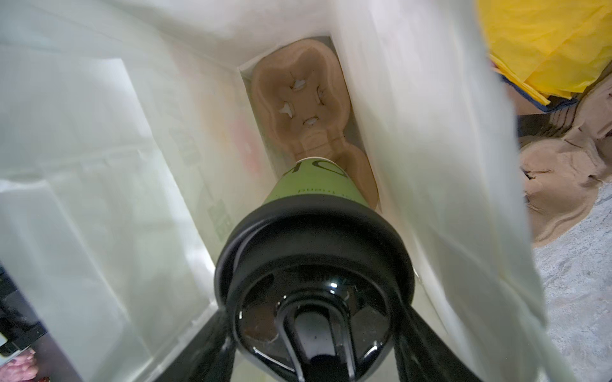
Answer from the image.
point (x=411, y=361) camera distance: 7.0 cm.
closest to lens, point (x=535, y=34) or point (x=329, y=342): Point (x=329, y=342).
point (x=412, y=347) camera range: 7.0 cm.
point (x=294, y=330) distance from lens: 8.0 cm.
dist point (x=521, y=156) to point (x=294, y=330): 30.0 cm.
distance from camera to point (x=521, y=156): 24.0 cm.
